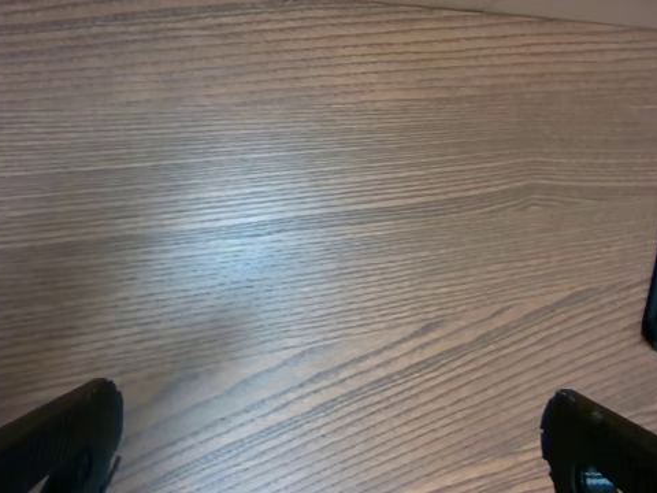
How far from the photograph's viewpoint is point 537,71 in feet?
1.321

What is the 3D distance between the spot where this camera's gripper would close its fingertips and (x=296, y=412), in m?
0.228

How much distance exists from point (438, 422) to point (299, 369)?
0.406ft

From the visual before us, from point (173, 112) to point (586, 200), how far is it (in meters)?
0.369

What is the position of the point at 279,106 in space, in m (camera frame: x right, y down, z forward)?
(-0.034, -0.100, 0.317)

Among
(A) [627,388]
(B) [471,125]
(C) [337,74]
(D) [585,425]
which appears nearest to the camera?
(D) [585,425]

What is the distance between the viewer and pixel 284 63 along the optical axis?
0.320 m

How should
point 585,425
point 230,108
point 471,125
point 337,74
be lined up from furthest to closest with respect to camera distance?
point 471,125, point 337,74, point 230,108, point 585,425

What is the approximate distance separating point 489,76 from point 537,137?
2.80 inches

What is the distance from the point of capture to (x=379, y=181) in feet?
1.117

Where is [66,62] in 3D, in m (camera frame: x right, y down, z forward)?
(-0.160, -0.113, 0.273)

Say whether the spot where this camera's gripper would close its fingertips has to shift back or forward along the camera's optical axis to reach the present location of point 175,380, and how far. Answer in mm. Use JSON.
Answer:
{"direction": "forward", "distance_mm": 187}

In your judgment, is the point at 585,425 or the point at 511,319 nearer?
the point at 585,425

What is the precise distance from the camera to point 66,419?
7.7 centimetres

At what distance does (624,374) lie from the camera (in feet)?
1.371

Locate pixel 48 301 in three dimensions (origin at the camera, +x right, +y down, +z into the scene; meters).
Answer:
(-0.164, 0.032, 0.261)

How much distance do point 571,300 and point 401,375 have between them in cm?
18.4

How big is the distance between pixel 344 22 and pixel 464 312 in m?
0.246

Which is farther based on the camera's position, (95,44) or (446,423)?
(446,423)

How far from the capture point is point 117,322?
273 millimetres

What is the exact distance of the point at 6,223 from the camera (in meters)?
0.257

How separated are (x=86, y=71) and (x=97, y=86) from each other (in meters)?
0.011

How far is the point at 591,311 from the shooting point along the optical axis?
40.8 centimetres

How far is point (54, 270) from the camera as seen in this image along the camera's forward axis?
26.3 centimetres

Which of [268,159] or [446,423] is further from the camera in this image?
[446,423]

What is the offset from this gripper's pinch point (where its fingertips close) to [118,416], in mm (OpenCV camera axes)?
(-47, 4, 3)

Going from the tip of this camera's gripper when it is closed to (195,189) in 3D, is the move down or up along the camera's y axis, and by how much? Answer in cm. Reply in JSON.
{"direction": "up", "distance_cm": 7.1}
